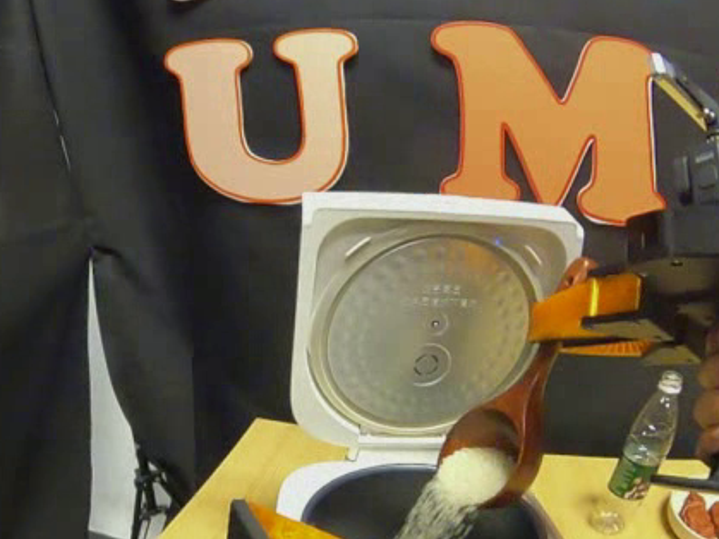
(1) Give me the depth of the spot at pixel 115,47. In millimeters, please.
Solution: 916 mm or so.
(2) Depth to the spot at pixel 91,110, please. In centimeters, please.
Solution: The depth is 92.5 cm.
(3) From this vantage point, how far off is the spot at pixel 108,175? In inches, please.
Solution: About 37.9 in from the camera.
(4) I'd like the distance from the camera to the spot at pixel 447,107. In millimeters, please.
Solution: Looks like 805 mm.
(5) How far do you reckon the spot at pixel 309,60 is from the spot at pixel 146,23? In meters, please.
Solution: Best guess: 0.342 m.
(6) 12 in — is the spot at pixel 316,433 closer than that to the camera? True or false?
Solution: false
